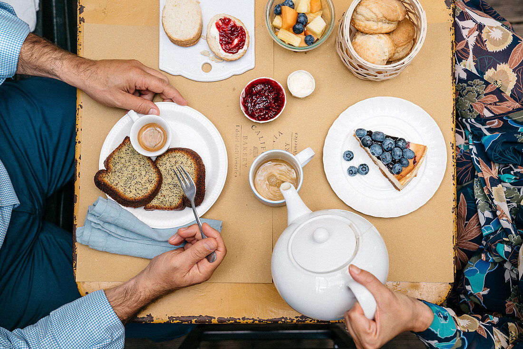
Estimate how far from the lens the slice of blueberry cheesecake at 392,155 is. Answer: Maybe 71.3 cm.
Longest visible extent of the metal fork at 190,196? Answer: I'd put the metal fork at 190,196 at 18.0 cm.
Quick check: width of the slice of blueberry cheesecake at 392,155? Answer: The slice of blueberry cheesecake at 392,155: about 7.2 cm.
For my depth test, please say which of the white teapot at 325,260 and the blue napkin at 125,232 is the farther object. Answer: The blue napkin, I'd say.
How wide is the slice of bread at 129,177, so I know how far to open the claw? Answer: My estimate is 10.0 cm.
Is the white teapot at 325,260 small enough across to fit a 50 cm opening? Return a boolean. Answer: true
